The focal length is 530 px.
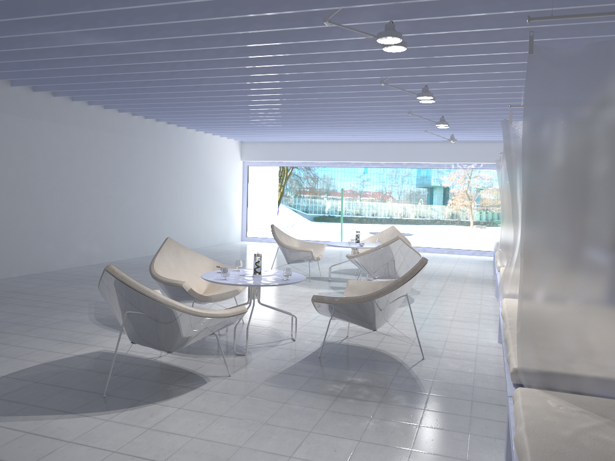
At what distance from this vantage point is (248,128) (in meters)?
10.7

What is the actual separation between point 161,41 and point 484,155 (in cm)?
821

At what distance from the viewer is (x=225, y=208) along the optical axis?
41.0 feet

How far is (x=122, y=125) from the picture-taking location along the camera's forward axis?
886cm

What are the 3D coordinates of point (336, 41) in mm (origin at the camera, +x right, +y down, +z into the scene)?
(251, -1665, 4679)

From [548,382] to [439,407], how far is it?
856 mm

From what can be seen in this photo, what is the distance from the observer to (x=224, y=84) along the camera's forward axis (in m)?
6.59

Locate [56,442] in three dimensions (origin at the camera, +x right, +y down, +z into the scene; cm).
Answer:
(-116, 98, 246)

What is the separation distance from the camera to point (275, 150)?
12.8 metres

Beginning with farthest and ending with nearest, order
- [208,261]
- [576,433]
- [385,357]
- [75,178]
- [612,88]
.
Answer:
[75,178] > [208,261] > [385,357] > [612,88] > [576,433]

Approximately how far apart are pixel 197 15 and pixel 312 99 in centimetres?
351

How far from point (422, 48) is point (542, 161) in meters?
2.82

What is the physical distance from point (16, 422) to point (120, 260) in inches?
259

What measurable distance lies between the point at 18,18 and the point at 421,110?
17.9 feet

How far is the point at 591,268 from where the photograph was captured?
2276 mm

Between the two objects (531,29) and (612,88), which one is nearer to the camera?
(612,88)

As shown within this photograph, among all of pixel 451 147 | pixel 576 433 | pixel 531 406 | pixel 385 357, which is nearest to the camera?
pixel 576 433

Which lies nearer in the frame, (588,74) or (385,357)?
(588,74)

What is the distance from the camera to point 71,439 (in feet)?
8.20

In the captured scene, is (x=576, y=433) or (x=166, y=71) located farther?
(x=166, y=71)

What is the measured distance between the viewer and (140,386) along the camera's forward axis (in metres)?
3.20

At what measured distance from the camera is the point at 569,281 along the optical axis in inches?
91.1

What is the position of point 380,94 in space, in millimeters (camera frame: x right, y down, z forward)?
(914, -1704, 6670)
